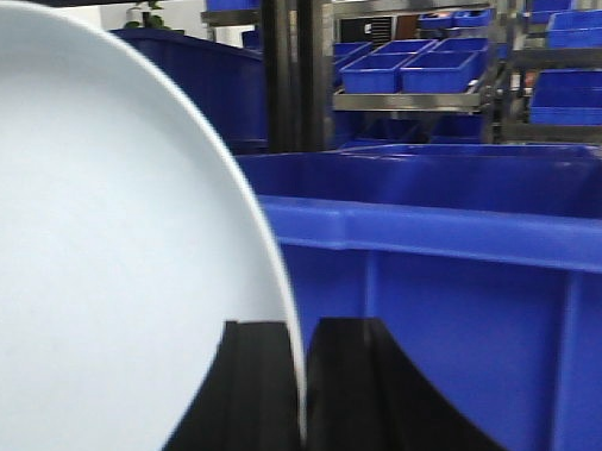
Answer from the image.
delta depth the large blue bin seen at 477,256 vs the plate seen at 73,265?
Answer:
Approximately 7.7 centimetres.
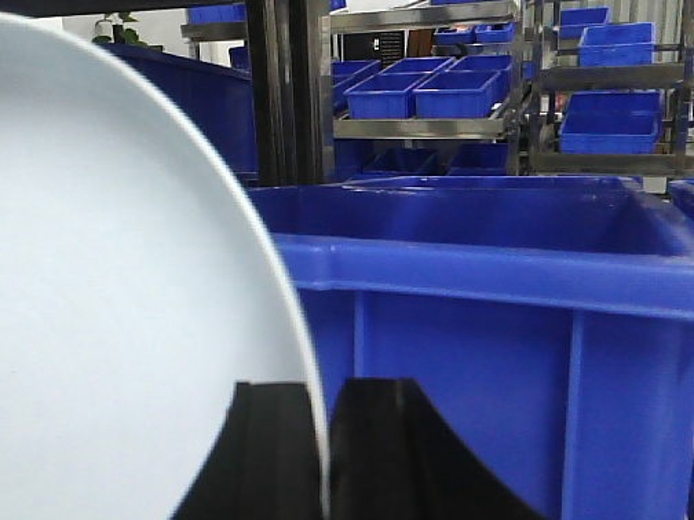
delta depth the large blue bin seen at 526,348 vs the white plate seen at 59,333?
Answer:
Approximately 10.4 centimetres.
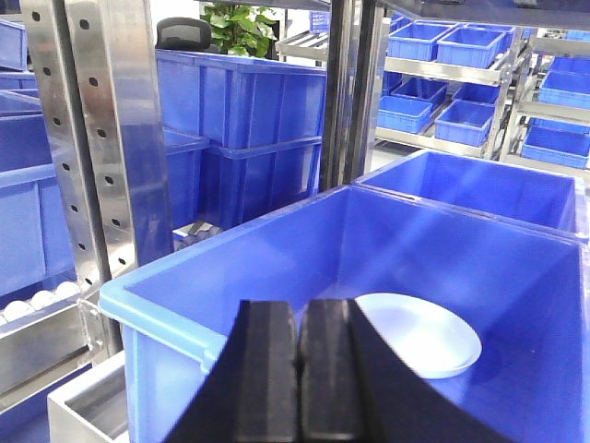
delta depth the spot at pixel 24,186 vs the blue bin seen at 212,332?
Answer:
Approximately 28.7 centimetres.
